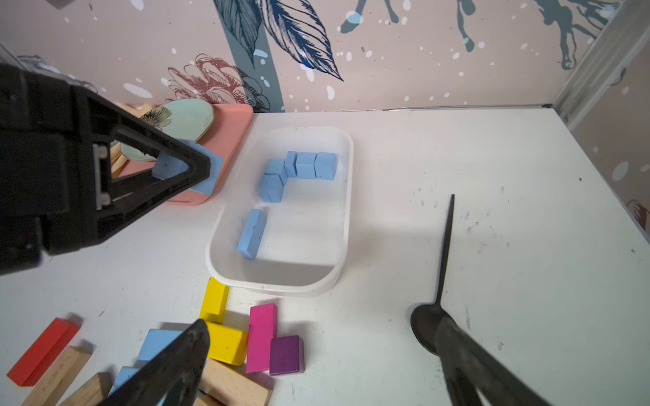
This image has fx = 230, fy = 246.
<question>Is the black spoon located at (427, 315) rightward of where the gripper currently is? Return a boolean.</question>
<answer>true</answer>
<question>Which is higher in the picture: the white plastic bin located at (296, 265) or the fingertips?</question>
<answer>The white plastic bin located at (296, 265) is higher in the picture.</answer>
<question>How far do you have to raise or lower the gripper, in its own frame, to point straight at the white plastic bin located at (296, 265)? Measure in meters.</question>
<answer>It's 0.120 m down in the gripper's frame.</answer>
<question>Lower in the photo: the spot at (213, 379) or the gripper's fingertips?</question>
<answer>In the photo, the spot at (213, 379) appears lower than the gripper's fingertips.</answer>
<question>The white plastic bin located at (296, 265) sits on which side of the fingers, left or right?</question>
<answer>The answer is left.</answer>
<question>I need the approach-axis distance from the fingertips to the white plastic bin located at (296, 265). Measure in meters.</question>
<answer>The white plastic bin located at (296, 265): 0.173 m.</answer>
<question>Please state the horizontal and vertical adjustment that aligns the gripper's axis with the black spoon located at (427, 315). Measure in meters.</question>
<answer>Shift 0.112 m right and 0.126 m down.</answer>
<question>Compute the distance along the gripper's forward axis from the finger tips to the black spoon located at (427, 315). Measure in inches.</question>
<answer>Estimated 4.2 in.</answer>
